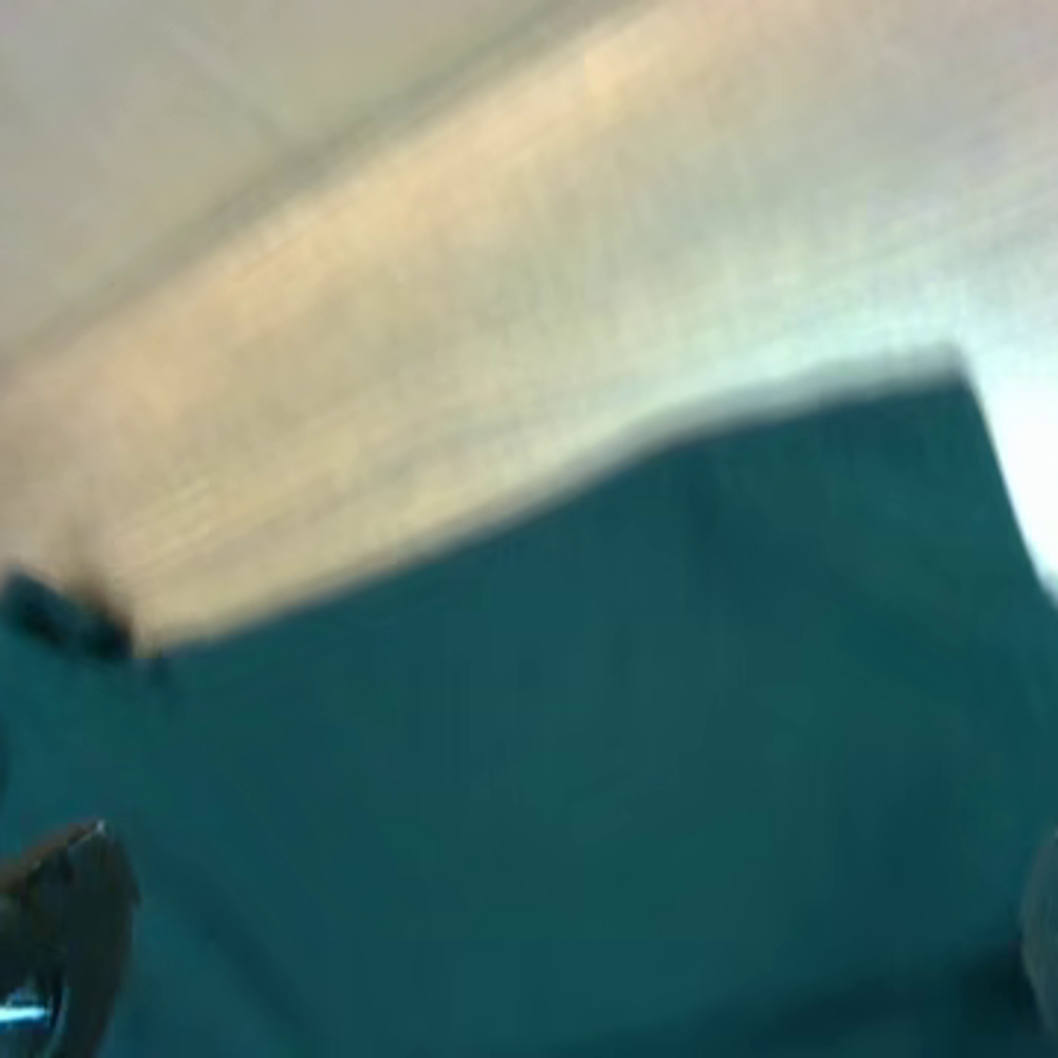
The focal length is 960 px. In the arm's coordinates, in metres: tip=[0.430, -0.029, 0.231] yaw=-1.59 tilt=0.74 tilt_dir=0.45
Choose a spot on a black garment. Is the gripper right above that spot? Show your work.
Black garment: at (615, 794)
Going straight down, the gripper lands at: (856, 776)
Error right in the picture ~ -0.084 m
Error up in the picture ~ -0.008 m
Picture right, in the arm's axes = (cos(yaw), sin(yaw)) = (cos(-1.59), sin(-1.59)) = (-0.019, -1.000)
Picture up, in the arm's axes = (-sin(yaw), cos(yaw)) = (1.000, -0.019)
Move = error right * picture right + error up * picture up = -0.084 * (-0.019, -1.000) + (-0.008) * (1.000, -0.019) = (-0.006, 0.084) m
Goal = tip + move = (0.430, -0.029) + (-0.006, 0.084) = (0.424, 0.055) m
Distance to move = sqrt((-0.006)**2 + 0.084**2) = 0.084 m
Lined up (within 0.02 m)? 0.084 >= 0.02, so no
